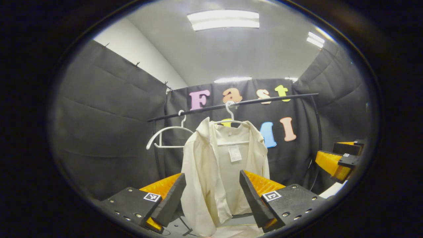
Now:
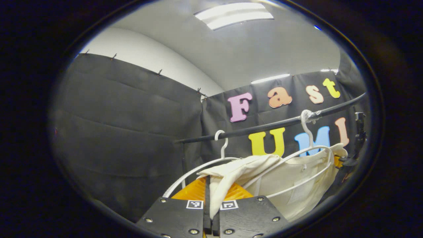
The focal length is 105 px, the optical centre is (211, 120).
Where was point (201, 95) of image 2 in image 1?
[167, 88]
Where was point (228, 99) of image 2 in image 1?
[190, 94]
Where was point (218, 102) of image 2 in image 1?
[181, 95]
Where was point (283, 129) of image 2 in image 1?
[231, 120]
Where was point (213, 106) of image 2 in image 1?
[176, 98]
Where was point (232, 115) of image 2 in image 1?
[191, 107]
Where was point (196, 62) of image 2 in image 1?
[168, 56]
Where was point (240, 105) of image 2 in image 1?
[199, 100]
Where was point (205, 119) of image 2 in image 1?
[168, 109]
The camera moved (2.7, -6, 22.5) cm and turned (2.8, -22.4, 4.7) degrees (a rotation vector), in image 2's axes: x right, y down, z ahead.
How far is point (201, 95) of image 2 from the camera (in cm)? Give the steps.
In image 1: (167, 88)
Lens distortion: too large to triangulate
Depth ≈ 154.6 cm
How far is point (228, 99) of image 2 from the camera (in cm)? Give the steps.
In image 1: (190, 94)
Lens distortion: too large to triangulate
Depth ≈ 121.7 cm
